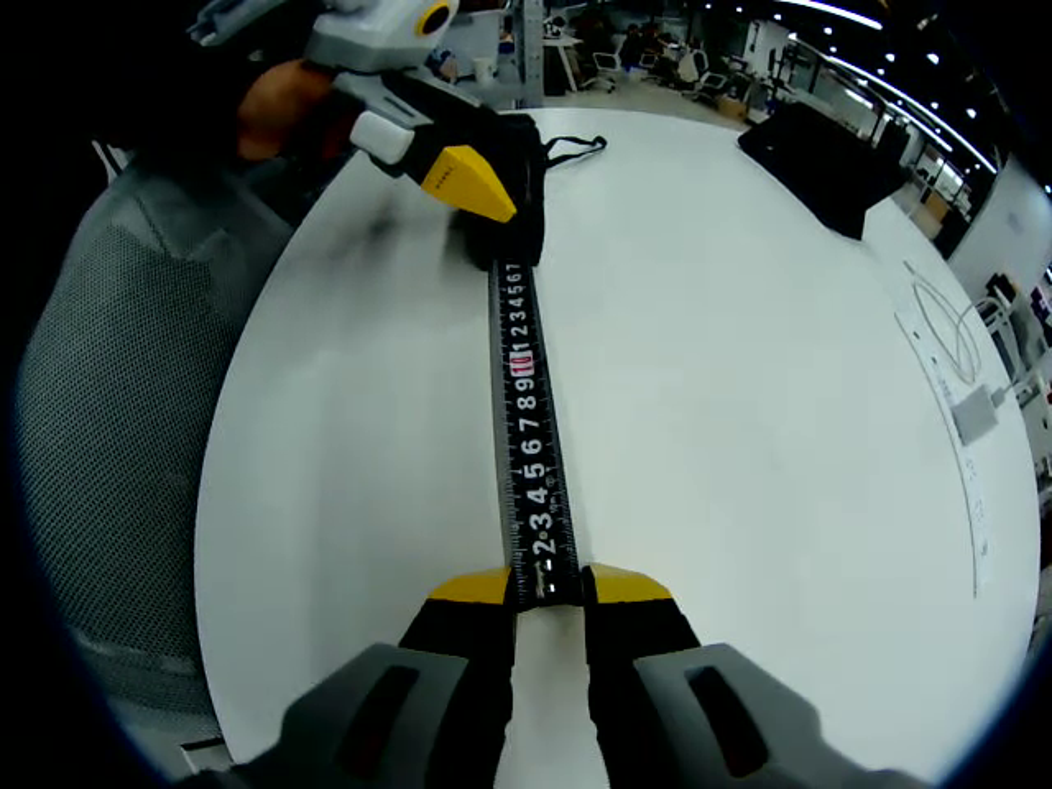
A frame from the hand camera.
Operator: narrower than 0.012 metres, the black tape measure at column 535, row 502?
Robot: No
Operator: Estimate the camera's range to the black tape measure at column 535, row 502. I need it in metres.
Robot: 0.124
